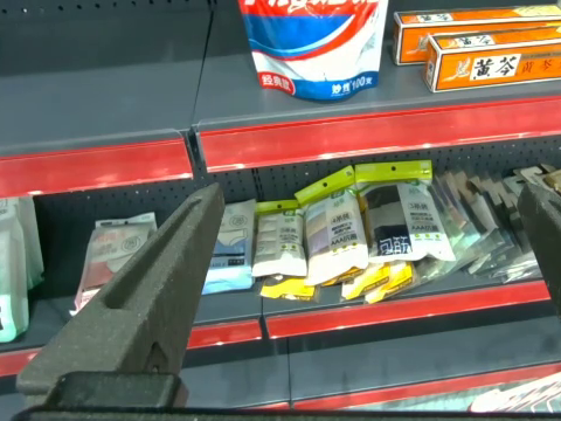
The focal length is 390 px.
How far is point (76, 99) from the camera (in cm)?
39.8
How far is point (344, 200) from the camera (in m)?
0.719
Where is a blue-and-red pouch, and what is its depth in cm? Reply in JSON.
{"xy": [312, 47], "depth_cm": 34.0}
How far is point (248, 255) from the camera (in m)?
0.688
